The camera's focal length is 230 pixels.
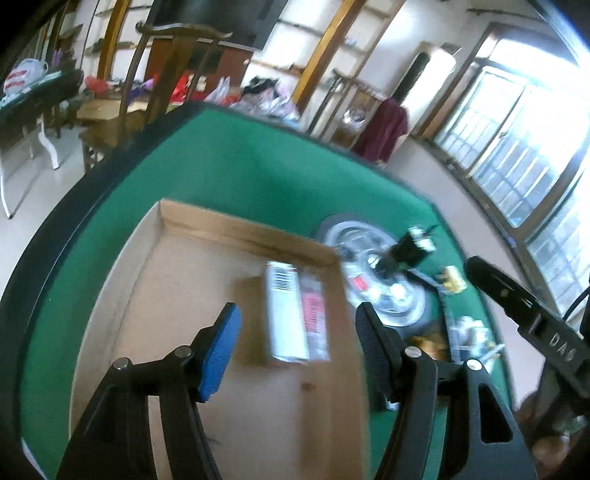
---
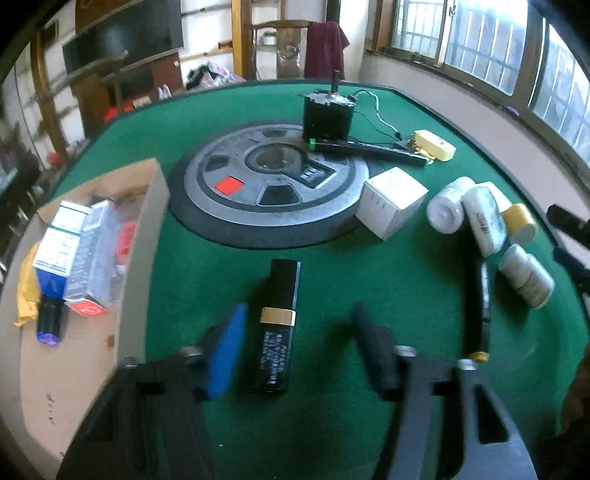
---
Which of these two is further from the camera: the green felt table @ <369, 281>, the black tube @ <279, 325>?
The green felt table is the farther one.
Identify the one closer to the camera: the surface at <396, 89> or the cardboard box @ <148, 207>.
Going with the cardboard box @ <148, 207>.
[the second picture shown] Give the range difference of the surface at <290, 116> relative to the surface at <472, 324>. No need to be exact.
Something like 179mm.
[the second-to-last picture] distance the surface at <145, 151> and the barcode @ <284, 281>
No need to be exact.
296mm or so.
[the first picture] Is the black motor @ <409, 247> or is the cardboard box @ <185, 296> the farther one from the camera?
The more distant is the black motor.
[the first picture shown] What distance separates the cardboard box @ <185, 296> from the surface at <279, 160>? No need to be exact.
About 316mm apart.
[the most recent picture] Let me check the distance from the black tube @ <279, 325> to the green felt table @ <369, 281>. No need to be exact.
67mm
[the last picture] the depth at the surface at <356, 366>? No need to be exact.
109mm, roughly.
